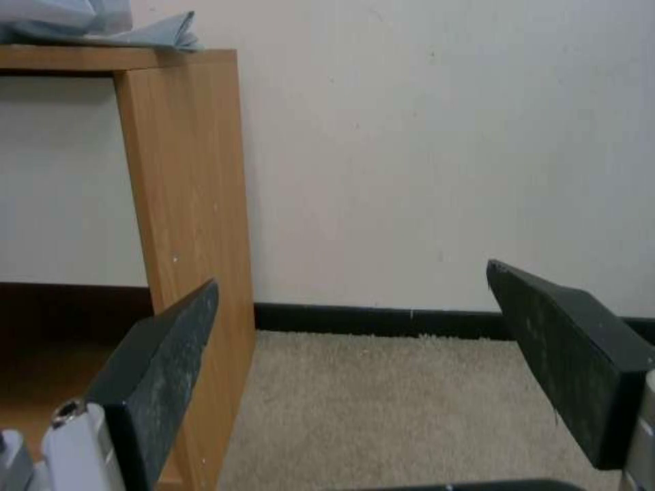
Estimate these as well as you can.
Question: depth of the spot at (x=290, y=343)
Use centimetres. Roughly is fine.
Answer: 77 cm

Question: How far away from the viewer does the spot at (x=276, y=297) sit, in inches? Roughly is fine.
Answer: 31 in

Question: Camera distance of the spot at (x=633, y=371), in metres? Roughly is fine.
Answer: 0.07 m

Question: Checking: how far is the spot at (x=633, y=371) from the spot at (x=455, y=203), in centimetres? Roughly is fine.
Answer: 68 cm

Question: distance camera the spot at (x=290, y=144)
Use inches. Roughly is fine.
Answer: 26 in

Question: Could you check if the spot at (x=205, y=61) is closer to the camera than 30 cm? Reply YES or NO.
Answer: NO

